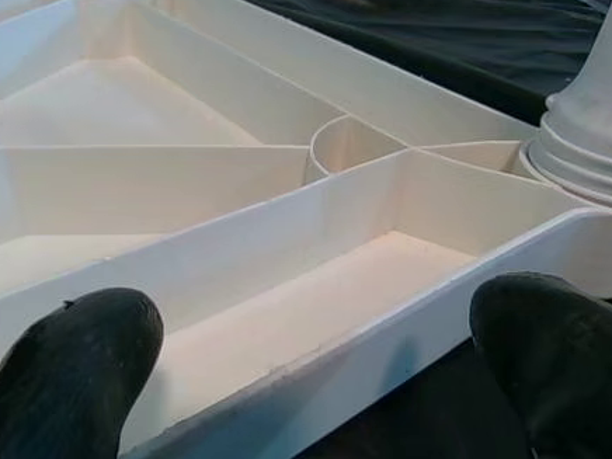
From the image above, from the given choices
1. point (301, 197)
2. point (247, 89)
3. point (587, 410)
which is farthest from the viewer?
point (247, 89)

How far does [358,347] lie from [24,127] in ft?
0.64

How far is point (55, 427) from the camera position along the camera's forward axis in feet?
0.20

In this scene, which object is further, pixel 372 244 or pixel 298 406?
pixel 372 244

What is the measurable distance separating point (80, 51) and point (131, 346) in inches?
10.28

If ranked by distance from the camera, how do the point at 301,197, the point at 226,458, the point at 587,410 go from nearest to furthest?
the point at 587,410 → the point at 226,458 → the point at 301,197

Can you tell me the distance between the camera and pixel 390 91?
247mm

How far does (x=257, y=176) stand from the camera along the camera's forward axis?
7.90 inches

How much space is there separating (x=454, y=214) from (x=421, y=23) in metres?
0.25

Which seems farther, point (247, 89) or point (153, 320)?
point (247, 89)

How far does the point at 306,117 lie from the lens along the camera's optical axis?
0.764 feet

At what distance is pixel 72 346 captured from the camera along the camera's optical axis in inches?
2.75

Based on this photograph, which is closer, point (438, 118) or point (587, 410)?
point (587, 410)

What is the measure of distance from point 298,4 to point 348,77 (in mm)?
167

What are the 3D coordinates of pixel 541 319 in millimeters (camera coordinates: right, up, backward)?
(33, -13, -82)

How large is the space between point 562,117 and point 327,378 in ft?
0.39

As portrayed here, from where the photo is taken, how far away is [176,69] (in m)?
0.29

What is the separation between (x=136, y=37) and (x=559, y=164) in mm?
231

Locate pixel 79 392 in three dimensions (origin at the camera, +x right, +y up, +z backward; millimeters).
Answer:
(-27, -19, -66)

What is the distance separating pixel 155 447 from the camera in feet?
0.32

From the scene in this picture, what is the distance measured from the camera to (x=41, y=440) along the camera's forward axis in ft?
0.19

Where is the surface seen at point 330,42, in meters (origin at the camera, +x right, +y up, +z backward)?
(0.011, 0.086, -0.265)

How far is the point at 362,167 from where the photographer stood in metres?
0.19
